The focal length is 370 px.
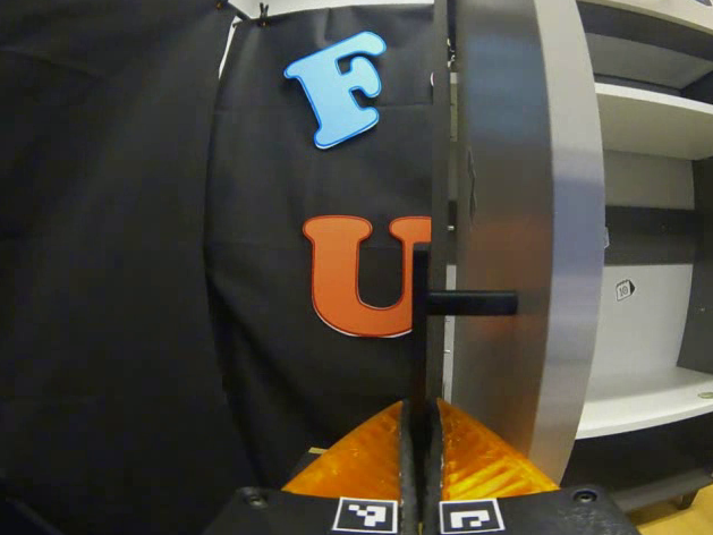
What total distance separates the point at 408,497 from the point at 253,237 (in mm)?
604

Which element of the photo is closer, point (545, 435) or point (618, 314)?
point (545, 435)

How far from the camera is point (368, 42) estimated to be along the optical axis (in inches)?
23.44

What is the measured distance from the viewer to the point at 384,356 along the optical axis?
0.60 meters

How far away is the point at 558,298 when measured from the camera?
0.298 feet

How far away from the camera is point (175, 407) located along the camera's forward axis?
1.826 feet

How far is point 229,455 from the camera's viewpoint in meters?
0.63

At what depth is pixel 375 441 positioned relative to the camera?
0.353 feet

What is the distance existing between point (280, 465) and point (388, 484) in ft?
2.39

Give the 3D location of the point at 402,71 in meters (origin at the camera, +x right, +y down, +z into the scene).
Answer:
(0.071, -0.416, 0.586)

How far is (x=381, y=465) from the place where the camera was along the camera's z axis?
9.3 centimetres

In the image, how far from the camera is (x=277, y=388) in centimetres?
64.1

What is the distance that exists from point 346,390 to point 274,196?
16.14 inches

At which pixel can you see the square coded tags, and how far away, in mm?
(366,517), 63 mm

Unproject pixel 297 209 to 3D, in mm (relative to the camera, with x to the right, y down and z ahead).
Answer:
(-105, -114, 622)

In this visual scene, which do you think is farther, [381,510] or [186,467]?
[186,467]

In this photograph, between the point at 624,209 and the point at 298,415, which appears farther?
the point at 298,415

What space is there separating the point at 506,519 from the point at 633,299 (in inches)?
16.45
